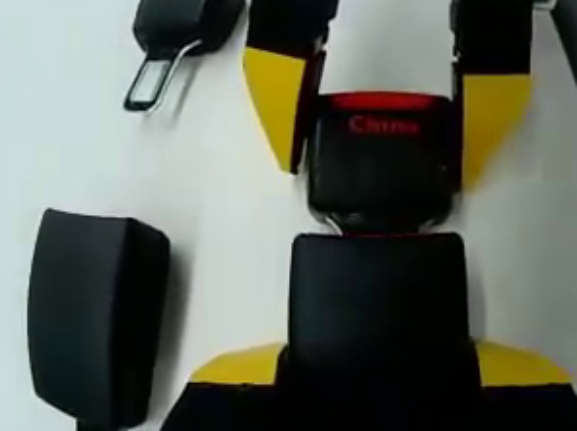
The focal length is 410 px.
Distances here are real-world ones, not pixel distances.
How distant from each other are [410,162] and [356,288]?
0.05 meters

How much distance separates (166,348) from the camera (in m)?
0.15

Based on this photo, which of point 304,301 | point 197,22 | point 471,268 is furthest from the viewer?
point 197,22

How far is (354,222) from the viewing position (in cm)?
13.7

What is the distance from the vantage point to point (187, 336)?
0.15 m

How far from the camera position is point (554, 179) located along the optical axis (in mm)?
137

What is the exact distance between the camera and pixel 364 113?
0.14 metres

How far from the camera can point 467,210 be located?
0.14 m

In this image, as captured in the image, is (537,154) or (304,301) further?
(537,154)

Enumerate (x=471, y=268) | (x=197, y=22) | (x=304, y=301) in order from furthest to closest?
(x=197, y=22) → (x=471, y=268) → (x=304, y=301)

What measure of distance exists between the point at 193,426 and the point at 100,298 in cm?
7.1

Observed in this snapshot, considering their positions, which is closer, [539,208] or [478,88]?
[478,88]

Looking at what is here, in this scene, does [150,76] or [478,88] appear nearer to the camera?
[478,88]

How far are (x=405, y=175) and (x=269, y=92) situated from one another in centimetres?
5.4

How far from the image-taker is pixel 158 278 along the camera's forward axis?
0.484 feet

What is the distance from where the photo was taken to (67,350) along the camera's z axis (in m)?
0.13

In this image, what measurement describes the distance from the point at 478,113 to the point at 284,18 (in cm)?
7.0

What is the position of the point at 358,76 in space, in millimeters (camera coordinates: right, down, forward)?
(30, -61, 172)

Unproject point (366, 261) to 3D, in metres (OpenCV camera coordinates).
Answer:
(0.021, 0.013, 0.110)

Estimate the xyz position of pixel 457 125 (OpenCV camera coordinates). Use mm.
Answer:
(54, -29, 123)

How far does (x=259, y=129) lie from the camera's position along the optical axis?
17.3 cm

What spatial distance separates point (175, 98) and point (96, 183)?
0.185 feet

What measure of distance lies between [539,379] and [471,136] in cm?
8.0
